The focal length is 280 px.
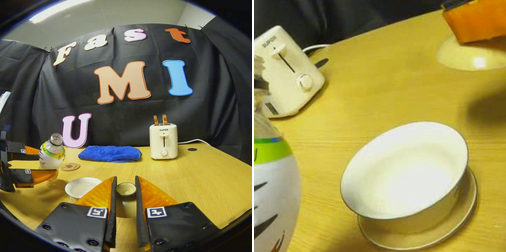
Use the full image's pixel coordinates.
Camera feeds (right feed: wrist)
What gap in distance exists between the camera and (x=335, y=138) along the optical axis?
1.172 feet

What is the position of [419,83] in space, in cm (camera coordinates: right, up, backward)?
(5.8, 6.4, -38.5)

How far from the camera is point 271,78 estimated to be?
0.445 metres

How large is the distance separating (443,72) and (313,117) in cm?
22.9

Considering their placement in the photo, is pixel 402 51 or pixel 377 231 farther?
pixel 402 51

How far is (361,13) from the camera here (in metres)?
0.812

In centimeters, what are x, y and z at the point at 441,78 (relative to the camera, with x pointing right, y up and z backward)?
(8.9, 6.8, -36.8)

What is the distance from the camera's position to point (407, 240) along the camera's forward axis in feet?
0.568

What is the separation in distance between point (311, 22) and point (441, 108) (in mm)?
667

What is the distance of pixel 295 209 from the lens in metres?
0.096

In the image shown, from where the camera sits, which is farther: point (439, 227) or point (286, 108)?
point (286, 108)

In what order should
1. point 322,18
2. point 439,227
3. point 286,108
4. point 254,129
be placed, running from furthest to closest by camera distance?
point 322,18 → point 286,108 → point 439,227 → point 254,129

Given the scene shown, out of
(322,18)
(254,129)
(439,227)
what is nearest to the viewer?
(254,129)

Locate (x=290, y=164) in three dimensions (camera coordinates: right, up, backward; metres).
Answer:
(-0.031, -0.015, -0.092)

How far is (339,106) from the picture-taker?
439 millimetres

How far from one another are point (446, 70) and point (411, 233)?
27.8 centimetres

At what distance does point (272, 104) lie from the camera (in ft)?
1.553

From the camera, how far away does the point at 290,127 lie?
459mm

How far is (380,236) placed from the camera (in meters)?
0.185

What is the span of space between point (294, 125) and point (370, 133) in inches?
7.41

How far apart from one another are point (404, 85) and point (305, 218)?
246 millimetres

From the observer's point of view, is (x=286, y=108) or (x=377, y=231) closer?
(x=377, y=231)

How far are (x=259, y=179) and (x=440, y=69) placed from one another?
0.360m
